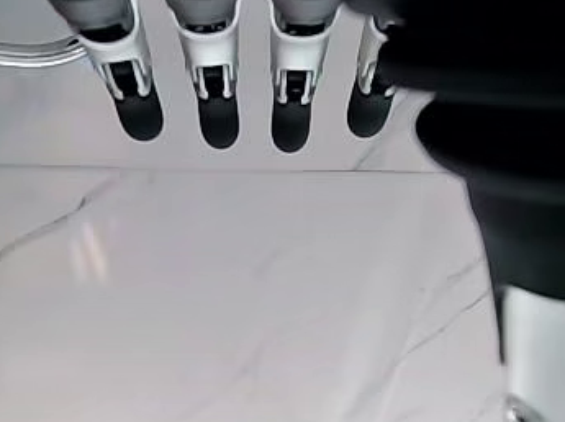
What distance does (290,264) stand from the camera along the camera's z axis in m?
0.81

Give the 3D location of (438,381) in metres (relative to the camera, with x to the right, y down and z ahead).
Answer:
(0.361, 0.396, 1.133)

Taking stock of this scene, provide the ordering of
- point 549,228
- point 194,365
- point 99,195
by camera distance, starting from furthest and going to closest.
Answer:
1. point 194,365
2. point 99,195
3. point 549,228

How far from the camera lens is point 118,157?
0.63 m

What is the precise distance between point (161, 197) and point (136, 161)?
5.6 cm

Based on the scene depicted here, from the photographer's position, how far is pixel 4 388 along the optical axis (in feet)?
2.20

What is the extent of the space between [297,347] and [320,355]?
0.06 meters

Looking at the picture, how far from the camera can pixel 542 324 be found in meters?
0.07

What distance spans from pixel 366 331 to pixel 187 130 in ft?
1.72

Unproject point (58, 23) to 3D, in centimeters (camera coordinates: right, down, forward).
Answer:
(-23.0, -18.8, 55.7)

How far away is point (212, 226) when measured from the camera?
0.72m

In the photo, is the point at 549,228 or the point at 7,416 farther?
the point at 7,416

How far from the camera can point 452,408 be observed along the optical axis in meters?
1.21

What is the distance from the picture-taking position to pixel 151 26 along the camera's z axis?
0.59m

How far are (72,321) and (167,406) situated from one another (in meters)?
0.24

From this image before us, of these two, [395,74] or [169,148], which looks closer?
[395,74]

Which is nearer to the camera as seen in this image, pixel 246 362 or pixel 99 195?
pixel 99 195

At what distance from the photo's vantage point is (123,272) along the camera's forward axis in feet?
2.25

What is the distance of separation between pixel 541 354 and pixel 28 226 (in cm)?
63.8

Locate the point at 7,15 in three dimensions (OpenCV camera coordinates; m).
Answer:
(-0.270, -0.188, 0.535)

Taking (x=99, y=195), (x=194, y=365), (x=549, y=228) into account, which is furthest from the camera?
(x=194, y=365)

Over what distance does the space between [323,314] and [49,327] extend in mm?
442

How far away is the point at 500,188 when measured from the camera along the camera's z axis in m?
0.06
